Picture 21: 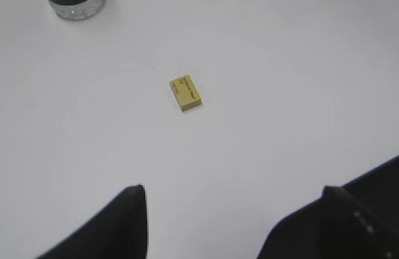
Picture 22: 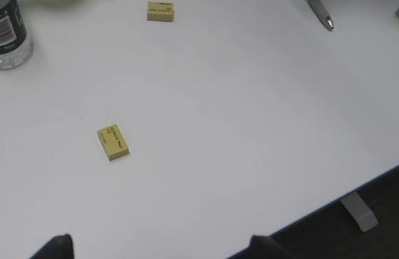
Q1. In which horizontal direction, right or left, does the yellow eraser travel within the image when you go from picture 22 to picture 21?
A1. Right

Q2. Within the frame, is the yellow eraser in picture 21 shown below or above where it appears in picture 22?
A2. Above

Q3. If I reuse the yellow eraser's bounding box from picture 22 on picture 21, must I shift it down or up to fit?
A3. Up

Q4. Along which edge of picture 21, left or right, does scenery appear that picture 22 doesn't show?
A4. Left

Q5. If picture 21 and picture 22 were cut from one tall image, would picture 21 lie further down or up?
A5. Down

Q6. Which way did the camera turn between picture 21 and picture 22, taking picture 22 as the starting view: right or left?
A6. Left

